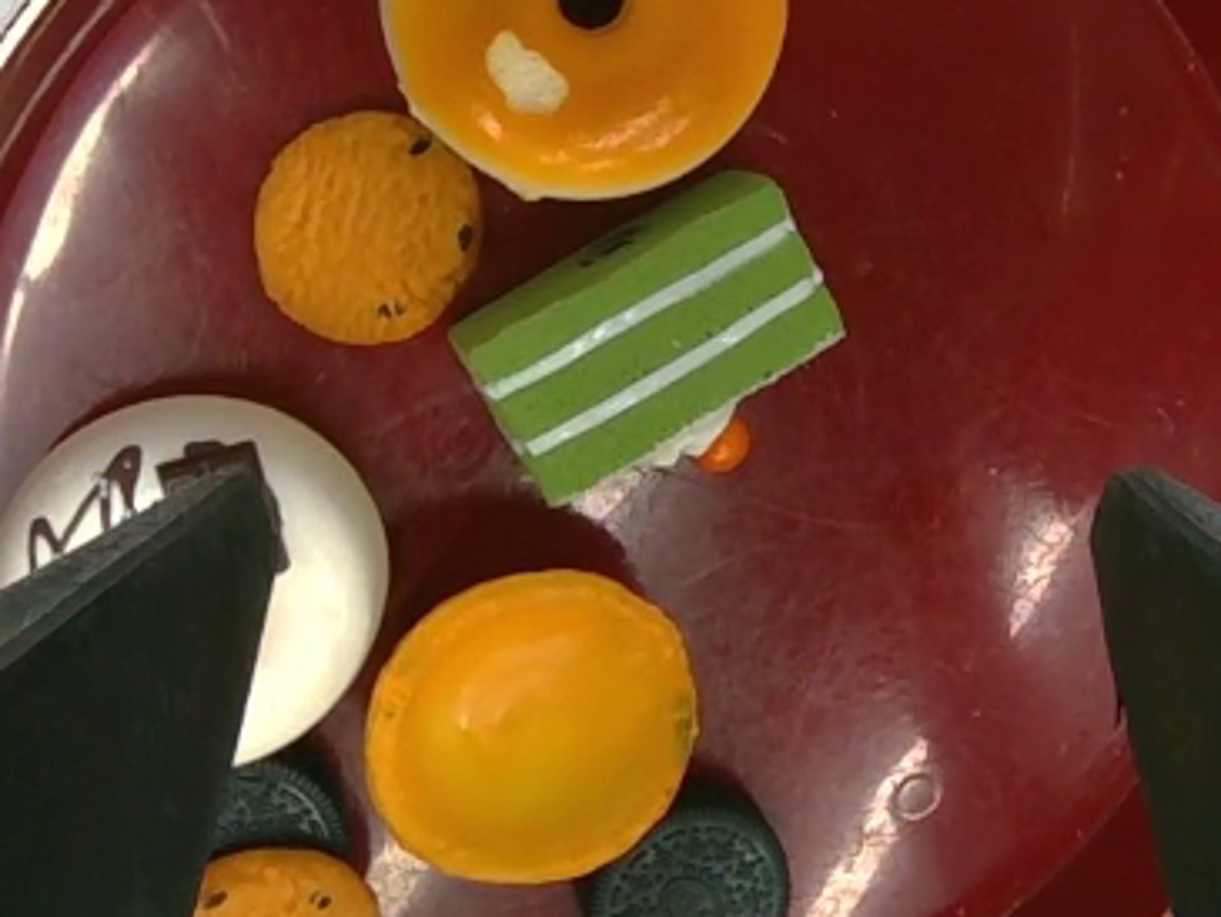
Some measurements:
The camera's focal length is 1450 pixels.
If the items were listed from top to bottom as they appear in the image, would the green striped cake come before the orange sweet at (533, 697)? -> Yes
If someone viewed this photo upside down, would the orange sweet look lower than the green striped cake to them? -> No
